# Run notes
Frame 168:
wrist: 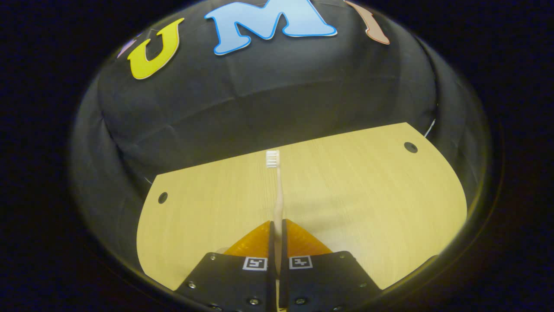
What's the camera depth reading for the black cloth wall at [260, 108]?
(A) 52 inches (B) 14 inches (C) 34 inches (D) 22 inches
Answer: B
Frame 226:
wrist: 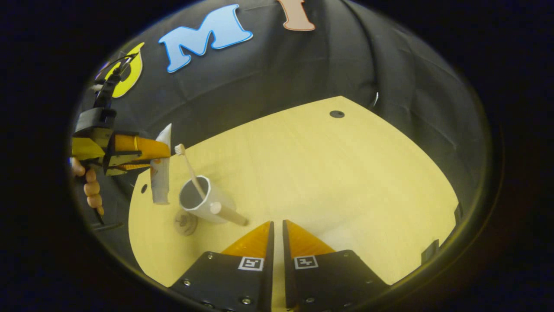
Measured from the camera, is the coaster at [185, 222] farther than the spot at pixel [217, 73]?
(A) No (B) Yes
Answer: A
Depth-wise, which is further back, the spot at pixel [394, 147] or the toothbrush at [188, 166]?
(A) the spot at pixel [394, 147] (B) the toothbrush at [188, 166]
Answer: A
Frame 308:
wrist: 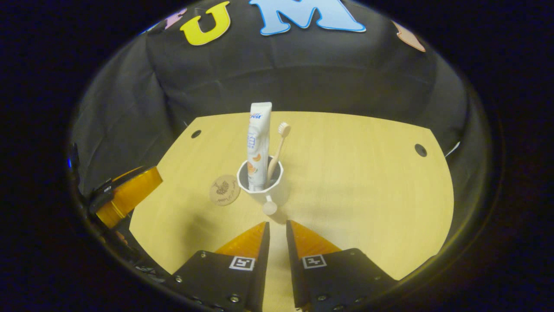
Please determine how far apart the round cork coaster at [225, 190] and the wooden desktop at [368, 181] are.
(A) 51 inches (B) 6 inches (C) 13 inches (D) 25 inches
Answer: C
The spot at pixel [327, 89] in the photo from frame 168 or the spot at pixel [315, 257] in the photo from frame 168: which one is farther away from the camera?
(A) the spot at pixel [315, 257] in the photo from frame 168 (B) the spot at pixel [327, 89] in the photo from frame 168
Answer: B
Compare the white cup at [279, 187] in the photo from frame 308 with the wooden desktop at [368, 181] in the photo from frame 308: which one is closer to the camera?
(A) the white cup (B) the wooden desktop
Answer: A
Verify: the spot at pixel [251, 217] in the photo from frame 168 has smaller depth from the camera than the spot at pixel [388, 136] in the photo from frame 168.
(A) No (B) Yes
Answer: B
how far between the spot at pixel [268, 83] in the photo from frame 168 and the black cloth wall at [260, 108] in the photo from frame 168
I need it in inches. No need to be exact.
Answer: 3 inches.
